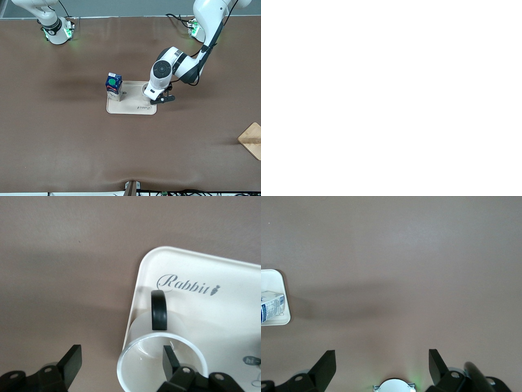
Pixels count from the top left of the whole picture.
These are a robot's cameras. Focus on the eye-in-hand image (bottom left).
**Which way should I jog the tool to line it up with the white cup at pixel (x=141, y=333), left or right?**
Right.

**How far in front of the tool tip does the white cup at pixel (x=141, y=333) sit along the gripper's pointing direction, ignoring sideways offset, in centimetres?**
Approximately 0.8 cm.

